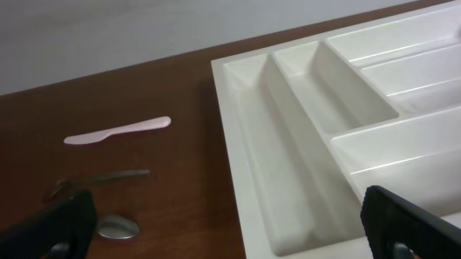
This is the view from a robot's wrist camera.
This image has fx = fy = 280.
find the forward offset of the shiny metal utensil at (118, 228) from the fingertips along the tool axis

12.5 centimeters forward.

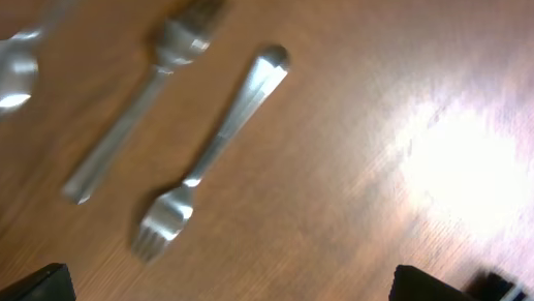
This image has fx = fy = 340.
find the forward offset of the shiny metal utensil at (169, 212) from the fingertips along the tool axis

13.8 centimeters forward.

